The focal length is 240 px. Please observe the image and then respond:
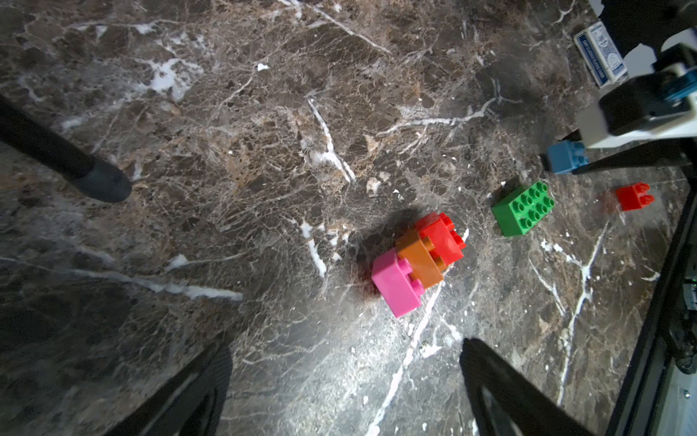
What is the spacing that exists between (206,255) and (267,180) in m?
0.06

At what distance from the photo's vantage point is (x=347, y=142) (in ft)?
0.67

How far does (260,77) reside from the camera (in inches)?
7.30

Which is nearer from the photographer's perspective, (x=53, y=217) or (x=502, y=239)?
(x=53, y=217)

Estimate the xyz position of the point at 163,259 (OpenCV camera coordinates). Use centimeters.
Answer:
(-10.4, 2.6, 14.2)

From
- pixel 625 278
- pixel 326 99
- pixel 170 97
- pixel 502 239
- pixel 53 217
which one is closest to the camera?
pixel 53 217

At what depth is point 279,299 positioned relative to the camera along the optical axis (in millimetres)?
161

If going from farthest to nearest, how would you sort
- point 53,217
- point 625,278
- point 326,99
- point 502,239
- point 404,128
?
point 625,278 → point 502,239 → point 404,128 → point 326,99 → point 53,217

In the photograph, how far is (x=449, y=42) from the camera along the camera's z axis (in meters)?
0.28

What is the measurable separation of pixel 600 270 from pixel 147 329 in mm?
462

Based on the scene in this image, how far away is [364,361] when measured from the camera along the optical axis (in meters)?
0.17

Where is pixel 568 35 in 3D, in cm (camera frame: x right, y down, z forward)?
(37.2, -27.0, 40.0)

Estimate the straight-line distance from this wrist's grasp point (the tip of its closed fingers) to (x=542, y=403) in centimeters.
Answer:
6.1

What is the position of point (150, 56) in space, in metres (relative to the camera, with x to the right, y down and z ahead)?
(-0.126, -0.095, 0.160)

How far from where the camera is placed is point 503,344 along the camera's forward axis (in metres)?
0.22

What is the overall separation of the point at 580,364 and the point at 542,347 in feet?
0.20

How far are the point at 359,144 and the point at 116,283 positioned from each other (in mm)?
180

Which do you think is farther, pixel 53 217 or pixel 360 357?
pixel 360 357

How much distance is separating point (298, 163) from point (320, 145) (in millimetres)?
24

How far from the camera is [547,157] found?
309 mm

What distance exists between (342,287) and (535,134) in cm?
31.1

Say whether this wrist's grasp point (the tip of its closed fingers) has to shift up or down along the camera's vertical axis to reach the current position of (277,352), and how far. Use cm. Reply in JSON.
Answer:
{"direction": "down", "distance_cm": 3.3}

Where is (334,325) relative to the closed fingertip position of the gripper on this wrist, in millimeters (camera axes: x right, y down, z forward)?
(-5, 24, 75)

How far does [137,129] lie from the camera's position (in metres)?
0.15

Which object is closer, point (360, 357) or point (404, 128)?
point (360, 357)

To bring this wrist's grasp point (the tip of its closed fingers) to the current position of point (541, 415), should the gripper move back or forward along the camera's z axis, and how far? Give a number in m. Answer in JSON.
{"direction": "back", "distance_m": 0.036}

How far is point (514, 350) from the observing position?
228mm
